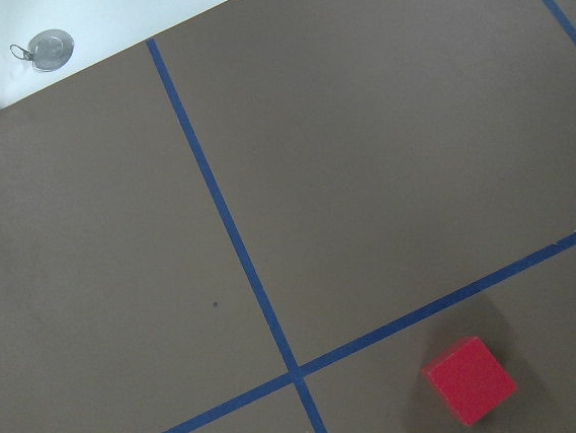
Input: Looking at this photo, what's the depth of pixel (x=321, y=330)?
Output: Approximately 44.1 cm.
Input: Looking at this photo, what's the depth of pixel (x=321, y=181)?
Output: Approximately 47.8 cm.
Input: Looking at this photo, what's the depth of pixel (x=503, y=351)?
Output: Approximately 41.7 cm.
